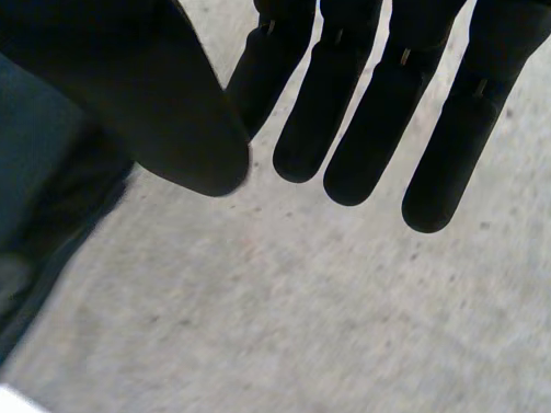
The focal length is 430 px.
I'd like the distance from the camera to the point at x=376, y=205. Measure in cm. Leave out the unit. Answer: 53.1
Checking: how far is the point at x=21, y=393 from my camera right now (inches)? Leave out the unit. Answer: 20.3
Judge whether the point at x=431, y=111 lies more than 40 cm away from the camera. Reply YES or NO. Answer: YES
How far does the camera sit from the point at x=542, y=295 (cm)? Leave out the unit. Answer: 48.9
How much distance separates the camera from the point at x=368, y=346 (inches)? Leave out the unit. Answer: 19.4
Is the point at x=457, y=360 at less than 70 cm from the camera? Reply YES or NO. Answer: YES
